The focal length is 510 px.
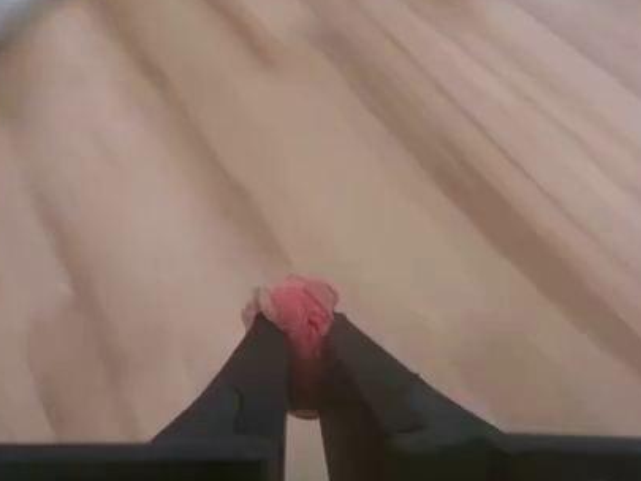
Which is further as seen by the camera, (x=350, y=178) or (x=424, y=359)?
(x=350, y=178)

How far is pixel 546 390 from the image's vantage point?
299 millimetres

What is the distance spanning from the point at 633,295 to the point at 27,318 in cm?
38.5

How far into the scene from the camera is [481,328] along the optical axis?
315 millimetres

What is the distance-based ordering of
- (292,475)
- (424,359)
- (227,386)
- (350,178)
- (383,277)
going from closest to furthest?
1. (227,386)
2. (292,475)
3. (424,359)
4. (383,277)
5. (350,178)

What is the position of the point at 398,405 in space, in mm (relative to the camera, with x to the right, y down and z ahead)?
(10, 21, 68)

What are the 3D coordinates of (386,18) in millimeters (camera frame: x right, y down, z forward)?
(52, -179, 422)

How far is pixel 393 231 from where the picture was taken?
344 mm

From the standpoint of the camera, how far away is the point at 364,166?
36.5cm

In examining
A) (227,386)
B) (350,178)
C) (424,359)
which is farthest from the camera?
(350,178)

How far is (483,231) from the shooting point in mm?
340

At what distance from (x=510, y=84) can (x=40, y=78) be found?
389 mm

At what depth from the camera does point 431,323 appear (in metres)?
0.32

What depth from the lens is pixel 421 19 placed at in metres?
0.42

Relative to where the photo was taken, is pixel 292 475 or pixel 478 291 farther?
pixel 478 291

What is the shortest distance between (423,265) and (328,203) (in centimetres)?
7.5

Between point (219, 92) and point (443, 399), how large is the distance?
14.74 inches

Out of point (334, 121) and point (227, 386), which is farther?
point (334, 121)

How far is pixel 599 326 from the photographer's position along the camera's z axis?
311 millimetres

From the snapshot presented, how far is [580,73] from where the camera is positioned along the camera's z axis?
1.261ft

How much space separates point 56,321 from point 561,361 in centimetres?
31.7

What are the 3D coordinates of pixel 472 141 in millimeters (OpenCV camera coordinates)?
(103, -68, 368)

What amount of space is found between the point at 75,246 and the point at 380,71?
0.26 meters
